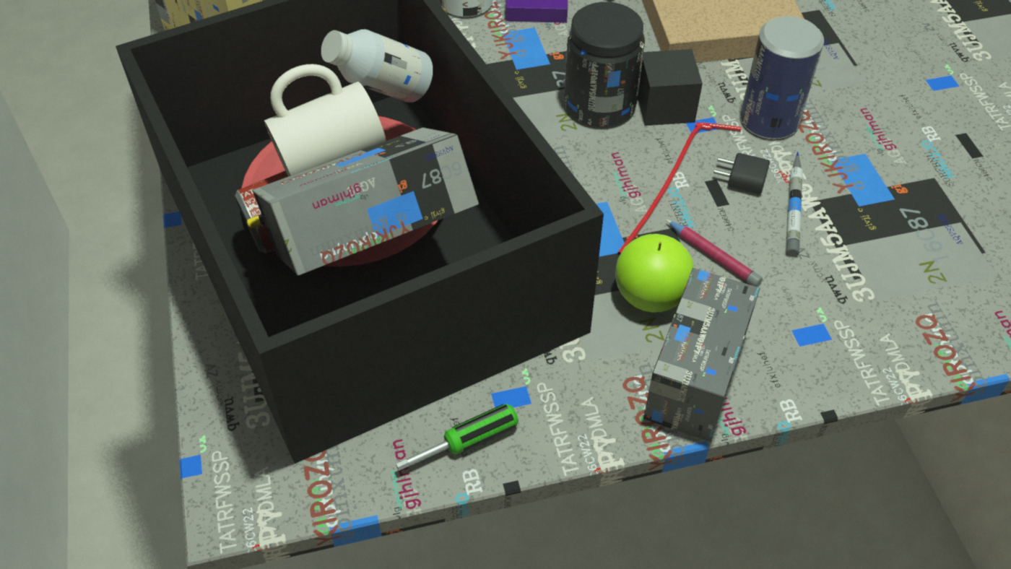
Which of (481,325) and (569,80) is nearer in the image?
(481,325)

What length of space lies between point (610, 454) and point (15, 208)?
126.9 cm

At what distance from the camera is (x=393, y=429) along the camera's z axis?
949mm

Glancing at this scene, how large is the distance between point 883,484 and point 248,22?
128.3 centimetres

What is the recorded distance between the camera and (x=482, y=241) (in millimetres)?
1080

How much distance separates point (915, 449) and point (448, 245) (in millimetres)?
1087

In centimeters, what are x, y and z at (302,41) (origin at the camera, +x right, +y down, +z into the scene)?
(-21.0, -25.1, 109.8)

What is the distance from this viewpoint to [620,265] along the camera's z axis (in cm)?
100.1

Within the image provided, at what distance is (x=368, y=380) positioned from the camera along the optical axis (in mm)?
889

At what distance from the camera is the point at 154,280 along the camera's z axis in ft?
6.663

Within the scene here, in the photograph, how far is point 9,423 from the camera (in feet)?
5.035

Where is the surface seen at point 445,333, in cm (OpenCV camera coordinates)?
(-5.1, 4.2, 89.4)

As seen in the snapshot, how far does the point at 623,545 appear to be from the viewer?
1.701 meters

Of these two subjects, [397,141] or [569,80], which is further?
[569,80]

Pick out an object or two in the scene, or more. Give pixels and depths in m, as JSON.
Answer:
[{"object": "screwdriver", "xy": [470, 433], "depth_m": 0.920}]

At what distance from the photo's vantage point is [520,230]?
105.2 cm

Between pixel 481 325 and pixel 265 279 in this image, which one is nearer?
pixel 481 325

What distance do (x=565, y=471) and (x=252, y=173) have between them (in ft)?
1.519
